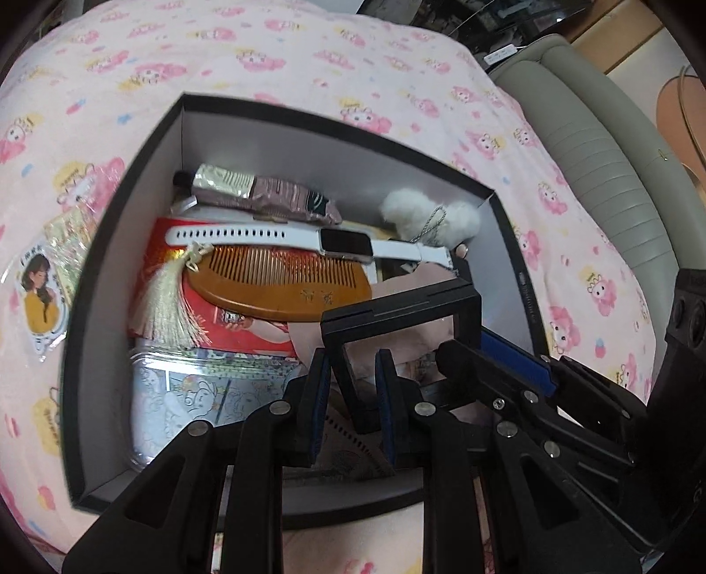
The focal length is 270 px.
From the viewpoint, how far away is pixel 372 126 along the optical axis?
1.137 ft

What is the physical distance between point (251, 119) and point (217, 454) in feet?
0.654

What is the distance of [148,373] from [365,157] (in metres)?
0.217

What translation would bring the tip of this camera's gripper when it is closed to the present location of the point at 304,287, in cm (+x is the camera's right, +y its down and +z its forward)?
(-3.0, -3.6, 4.4)

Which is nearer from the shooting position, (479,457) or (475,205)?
(479,457)

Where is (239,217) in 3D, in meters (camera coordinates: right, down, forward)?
(-0.086, -0.055, 0.194)

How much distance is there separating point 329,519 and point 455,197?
267 millimetres

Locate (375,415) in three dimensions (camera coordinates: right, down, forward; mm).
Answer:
(12, 61, 120)

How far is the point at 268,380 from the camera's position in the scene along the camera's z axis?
14.5 centimetres

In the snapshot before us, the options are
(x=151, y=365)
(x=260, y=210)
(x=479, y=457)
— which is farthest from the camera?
(x=260, y=210)

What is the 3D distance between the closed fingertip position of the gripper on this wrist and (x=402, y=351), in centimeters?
3.1

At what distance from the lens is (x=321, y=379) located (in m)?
0.096

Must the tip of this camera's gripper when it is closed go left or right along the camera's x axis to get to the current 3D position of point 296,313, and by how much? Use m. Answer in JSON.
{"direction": "left", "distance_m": 0.034}

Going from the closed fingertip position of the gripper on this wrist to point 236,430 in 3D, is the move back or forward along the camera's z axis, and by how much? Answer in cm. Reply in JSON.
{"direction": "back", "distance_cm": 6.1}

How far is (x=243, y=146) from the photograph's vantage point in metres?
0.179

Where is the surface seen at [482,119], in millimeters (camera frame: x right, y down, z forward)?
(312, -399, 496)

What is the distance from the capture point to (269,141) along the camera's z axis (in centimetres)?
17.9

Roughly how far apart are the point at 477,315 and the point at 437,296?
0.021 m

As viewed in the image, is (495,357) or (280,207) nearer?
(495,357)

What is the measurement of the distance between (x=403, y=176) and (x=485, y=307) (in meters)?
0.149

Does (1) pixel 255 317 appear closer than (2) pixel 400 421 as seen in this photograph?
No

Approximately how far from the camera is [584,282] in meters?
0.358

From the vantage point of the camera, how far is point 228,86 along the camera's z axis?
25.3 cm

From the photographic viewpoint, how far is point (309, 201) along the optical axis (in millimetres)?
215

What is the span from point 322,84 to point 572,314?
1.796 feet

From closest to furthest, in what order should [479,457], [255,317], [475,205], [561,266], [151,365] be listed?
[479,457] < [151,365] < [255,317] < [475,205] < [561,266]

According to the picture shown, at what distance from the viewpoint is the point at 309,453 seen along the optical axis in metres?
0.064
